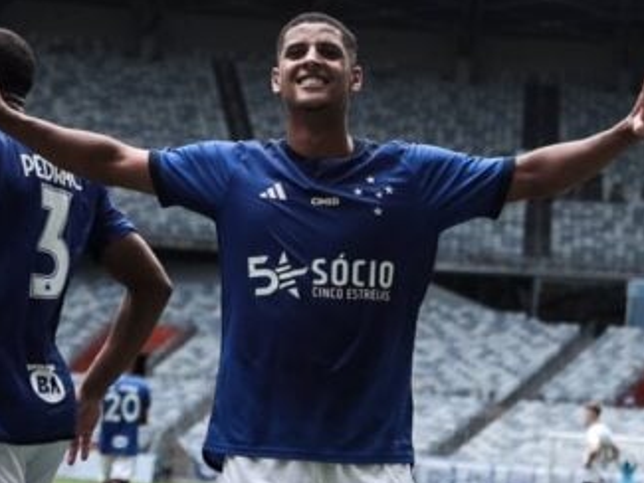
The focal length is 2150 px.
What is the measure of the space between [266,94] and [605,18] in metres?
11.6

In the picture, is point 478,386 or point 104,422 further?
point 478,386

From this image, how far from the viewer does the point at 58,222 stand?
7.37 m

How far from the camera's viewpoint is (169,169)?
271 inches

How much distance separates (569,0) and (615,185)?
21.0 feet

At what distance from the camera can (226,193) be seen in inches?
270

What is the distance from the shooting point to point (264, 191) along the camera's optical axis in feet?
22.4

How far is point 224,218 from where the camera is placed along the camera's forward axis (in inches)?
270

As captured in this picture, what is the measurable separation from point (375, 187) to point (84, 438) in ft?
5.81

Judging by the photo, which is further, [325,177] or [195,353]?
[195,353]

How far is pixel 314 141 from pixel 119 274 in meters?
1.24

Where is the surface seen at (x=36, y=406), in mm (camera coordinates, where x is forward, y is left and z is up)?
(7188, 962, -557)

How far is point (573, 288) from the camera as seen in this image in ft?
225

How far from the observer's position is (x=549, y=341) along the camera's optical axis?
2604 inches

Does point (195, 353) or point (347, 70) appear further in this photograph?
point (195, 353)

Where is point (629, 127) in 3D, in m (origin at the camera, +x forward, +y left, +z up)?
(6.76, -0.95, 0.35)

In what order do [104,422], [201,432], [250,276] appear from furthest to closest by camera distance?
[201,432] → [104,422] → [250,276]

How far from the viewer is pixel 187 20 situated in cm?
7481

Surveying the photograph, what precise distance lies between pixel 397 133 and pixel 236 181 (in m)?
64.6

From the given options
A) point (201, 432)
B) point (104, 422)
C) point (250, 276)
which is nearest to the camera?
point (250, 276)

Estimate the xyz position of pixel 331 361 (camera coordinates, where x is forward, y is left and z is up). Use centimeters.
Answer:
(668, -3, -37)

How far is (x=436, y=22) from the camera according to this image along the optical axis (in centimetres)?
7499

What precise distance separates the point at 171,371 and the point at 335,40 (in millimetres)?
57118
